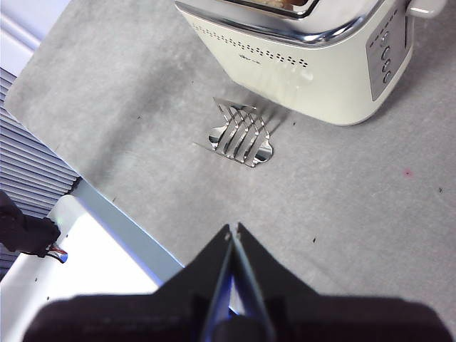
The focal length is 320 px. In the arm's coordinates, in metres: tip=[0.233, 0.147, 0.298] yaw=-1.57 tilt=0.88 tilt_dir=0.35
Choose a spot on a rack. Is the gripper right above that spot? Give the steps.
Rack: at (241, 132)
Spot straight below the gripper: (328, 298)
Error right in the image ≈ -0.100 m
Error up in the image ≈ 0.235 m
Image right, in the arm's axes = (cos(yaw), sin(yaw)) = (cos(-1.57), sin(-1.57)) = (0.001, -1.000)
Image up, in the arm's axes = (-sin(yaw), cos(yaw)) = (1.000, 0.001)
Move = error right · image right + error up · image up = -0.100 · (0.001, -1.000) + 0.235 · (1.000, 0.001) = (0.235, 0.100) m
Goal = tip + move = (0.233, 0.147) + (0.235, 0.100) = (0.468, 0.247) m
Distance to move = √(0.235² + 0.100²) = 0.255 m
Lined up (within 0.02 m)? 0.255 ≥ 0.02, so no
